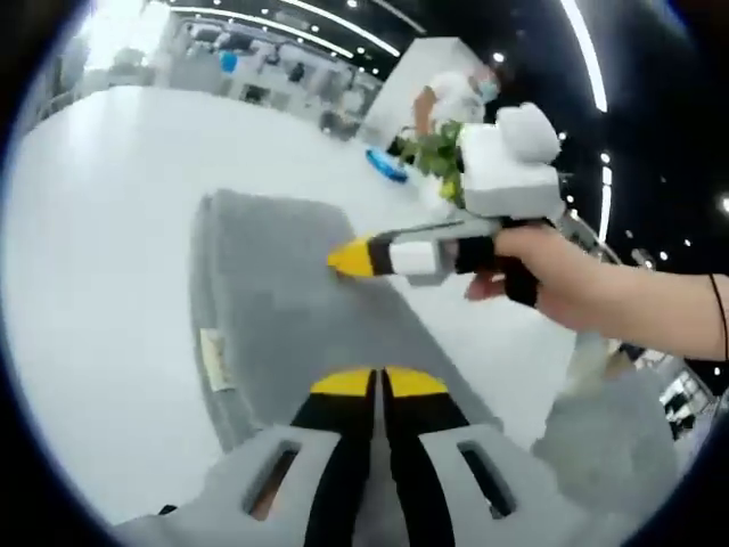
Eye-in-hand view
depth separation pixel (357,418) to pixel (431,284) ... 12.6 cm
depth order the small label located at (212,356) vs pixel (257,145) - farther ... Pixel (257,145)
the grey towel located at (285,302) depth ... 17.0 cm
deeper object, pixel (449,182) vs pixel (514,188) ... Pixel (449,182)
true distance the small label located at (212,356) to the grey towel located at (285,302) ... 6.8 cm
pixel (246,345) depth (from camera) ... 13.1 cm
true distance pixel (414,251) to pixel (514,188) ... 8.0 cm
